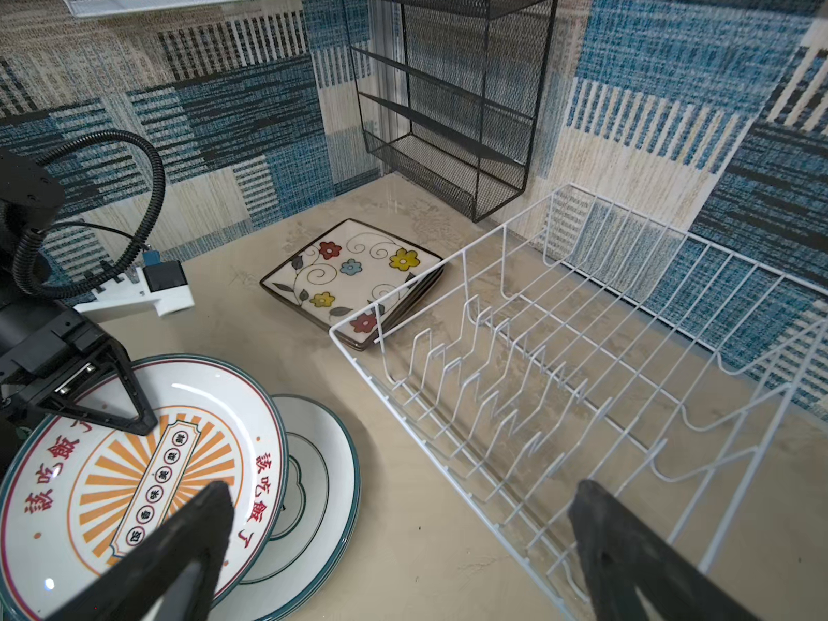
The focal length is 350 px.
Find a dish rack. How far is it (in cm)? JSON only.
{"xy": [606, 350], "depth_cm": 48.2}
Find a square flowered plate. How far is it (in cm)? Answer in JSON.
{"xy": [358, 262], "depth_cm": 58.5}
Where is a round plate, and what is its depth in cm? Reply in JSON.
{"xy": [95, 484], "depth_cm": 29.3}
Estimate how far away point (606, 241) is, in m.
0.556
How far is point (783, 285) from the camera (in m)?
0.412
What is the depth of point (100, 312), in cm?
30.7
